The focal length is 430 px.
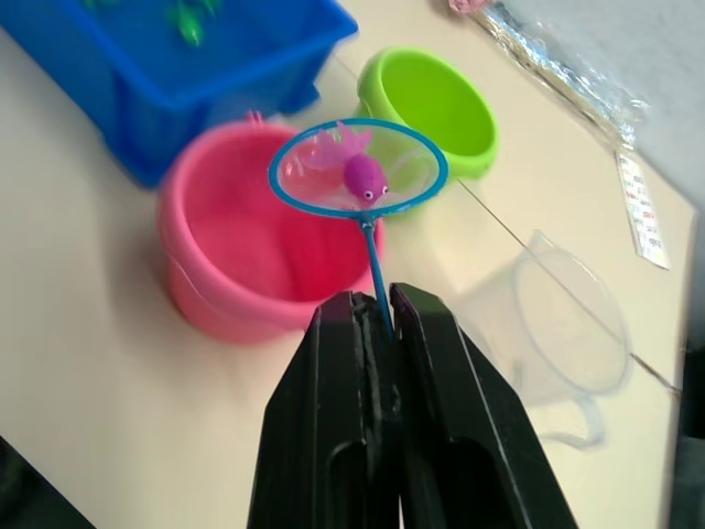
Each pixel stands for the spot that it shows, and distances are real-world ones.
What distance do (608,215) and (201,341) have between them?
1.879 ft

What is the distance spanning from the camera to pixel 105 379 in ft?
0.76

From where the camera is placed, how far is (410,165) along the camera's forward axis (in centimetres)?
18.4

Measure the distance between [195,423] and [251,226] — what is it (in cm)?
12.2

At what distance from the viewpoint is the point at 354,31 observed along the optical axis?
0.33 meters

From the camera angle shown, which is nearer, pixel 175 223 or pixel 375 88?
pixel 175 223

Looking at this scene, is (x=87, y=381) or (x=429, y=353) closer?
(x=429, y=353)

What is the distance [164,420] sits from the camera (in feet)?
0.77

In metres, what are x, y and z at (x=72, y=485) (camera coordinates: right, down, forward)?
(-0.134, 0.108, 0.203)

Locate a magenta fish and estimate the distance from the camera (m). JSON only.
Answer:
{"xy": [366, 175], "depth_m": 0.180}

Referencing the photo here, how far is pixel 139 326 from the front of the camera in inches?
9.92

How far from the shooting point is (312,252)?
27.5 cm

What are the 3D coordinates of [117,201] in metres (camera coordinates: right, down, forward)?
(-0.154, -0.038, 0.279)

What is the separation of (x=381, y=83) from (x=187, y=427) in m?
0.25

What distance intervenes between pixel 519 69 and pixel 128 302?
25.74 inches

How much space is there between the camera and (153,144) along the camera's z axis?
25.6 centimetres

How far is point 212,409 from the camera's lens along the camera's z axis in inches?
9.80

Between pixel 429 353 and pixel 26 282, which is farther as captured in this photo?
pixel 26 282
